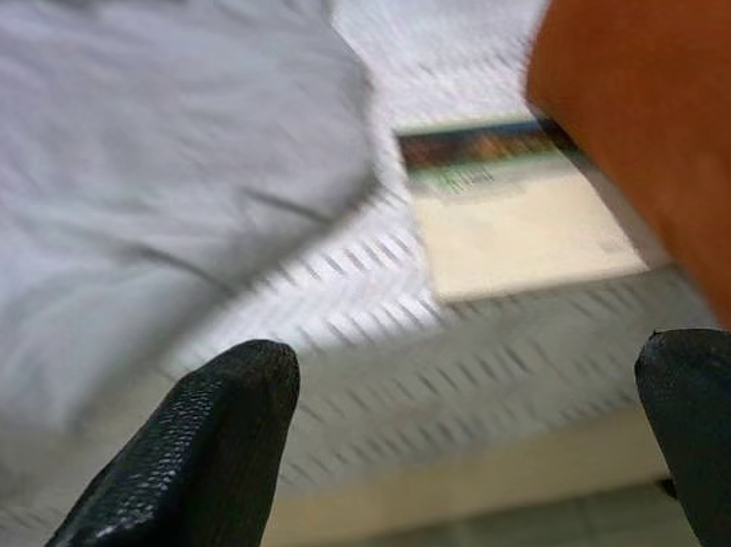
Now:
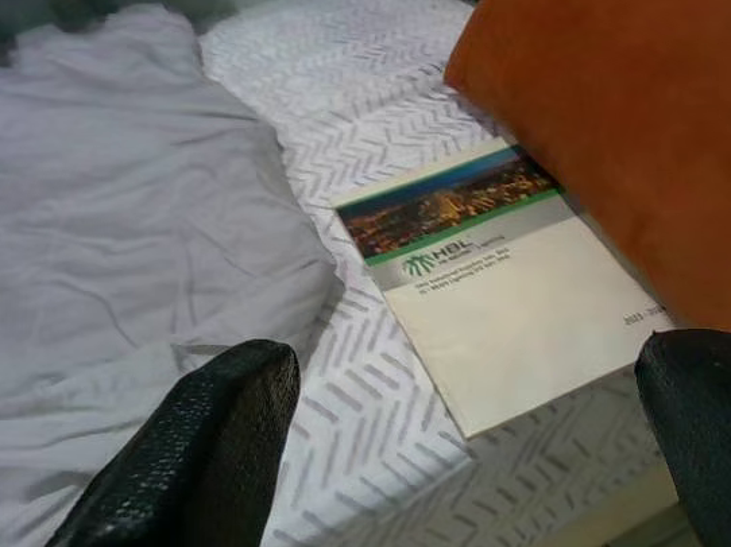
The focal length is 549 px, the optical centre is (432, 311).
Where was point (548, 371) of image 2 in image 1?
[522, 274]
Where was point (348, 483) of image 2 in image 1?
[340, 319]
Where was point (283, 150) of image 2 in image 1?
[374, 91]
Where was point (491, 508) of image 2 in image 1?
[454, 384]
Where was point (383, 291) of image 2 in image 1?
[413, 198]
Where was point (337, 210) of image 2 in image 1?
[399, 138]
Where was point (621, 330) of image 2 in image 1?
[596, 255]
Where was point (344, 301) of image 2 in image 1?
[378, 197]
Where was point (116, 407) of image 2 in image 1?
[188, 218]
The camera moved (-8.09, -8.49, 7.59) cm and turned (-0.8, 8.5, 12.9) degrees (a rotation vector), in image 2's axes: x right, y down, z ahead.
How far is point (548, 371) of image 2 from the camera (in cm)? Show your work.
Same point in image 1: (522, 274)
Lens distortion: small
Corrected for the turn = (522, 274) rotated by (0.8, -8.5, -12.9) degrees = (429, 257)
Shift in x = 429 − 548 = -119 px
Pixels from centre = 429 − 432 = -3 px
Depth = (focal length × move right − pixels from centre × move ahead) / shift = (549 × (-8.09) − (-3) × 7.59) / (-119) = (-4441.41 − (-22.77)) / (-119) = -4418.64 / (-119) = 37.1 cm
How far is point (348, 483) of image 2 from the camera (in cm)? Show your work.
Same point in image 1: (340, 319)
Lens distortion: small
Corrected for the turn = (340, 319) rotated by (0.8, -8.5, -12.9) degrees = (258, 342)
Shift in y = 342 − 483 = -141 px
Pixels from centre = 342 − 311 = 31 px
Depth = (focal length × move down − pixels from centre × move ahead) / shift = (549 × (-8.49) − 31 × 7.59) / (-141) = (-4661.01 − 235.29) / (-141) = -4896.3 / (-141) = 34.7 cm
